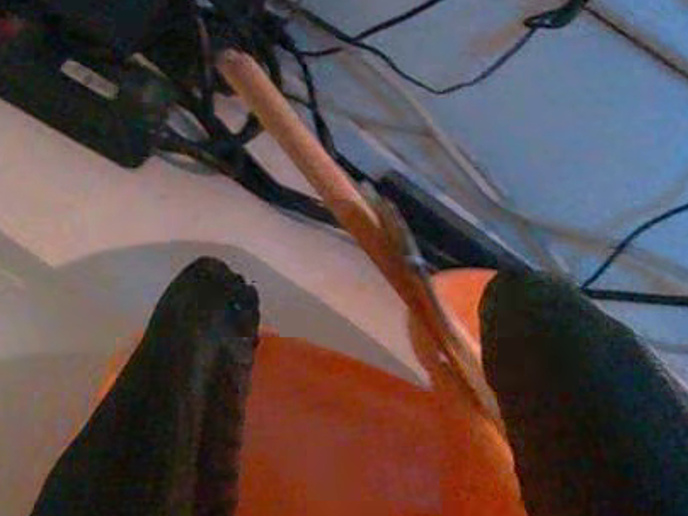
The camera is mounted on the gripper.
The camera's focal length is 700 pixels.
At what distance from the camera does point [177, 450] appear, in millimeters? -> ~65 millimeters
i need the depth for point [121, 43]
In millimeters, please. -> ~271 millimeters
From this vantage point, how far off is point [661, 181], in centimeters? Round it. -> ~46 centimeters
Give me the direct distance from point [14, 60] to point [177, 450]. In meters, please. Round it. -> ~0.26 meters
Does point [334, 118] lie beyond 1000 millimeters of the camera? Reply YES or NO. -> NO
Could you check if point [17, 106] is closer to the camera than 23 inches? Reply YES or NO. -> YES
